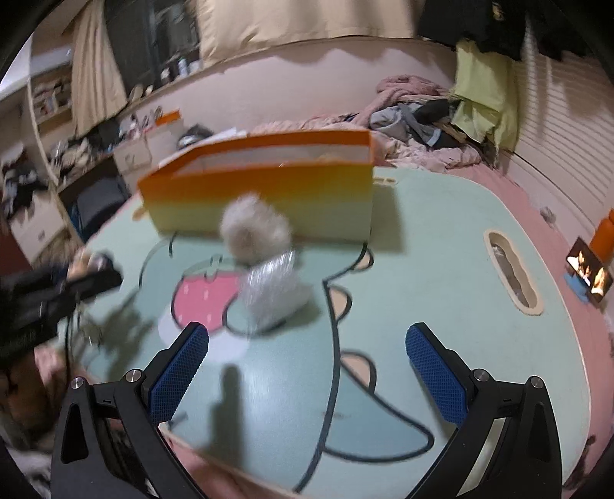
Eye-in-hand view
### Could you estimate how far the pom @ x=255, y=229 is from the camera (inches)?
Around 6.3 in.

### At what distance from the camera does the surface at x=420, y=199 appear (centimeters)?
Around 23.8 cm.

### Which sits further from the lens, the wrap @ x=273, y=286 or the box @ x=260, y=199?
The box.

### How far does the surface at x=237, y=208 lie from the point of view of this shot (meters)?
Around 0.168 m.

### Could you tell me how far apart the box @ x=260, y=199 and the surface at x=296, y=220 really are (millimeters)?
Around 33 mm.

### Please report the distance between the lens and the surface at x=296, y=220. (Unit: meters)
Around 0.189 m.

